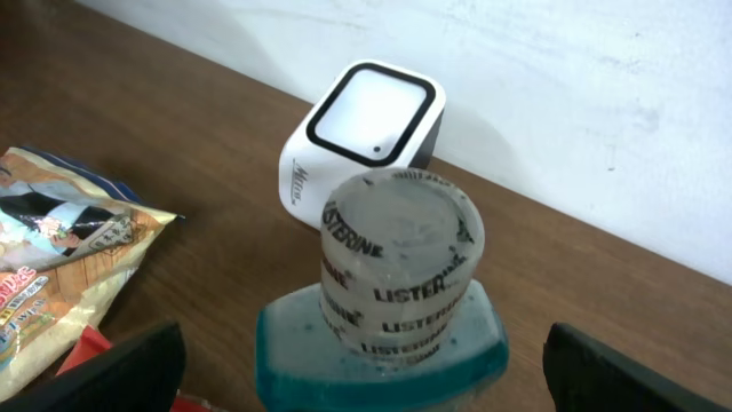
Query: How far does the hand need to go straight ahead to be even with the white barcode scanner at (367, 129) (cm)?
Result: Roughly 19.5 centimeters.
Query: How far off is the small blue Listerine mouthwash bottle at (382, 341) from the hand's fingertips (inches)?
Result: Roughly 0.7 inches.
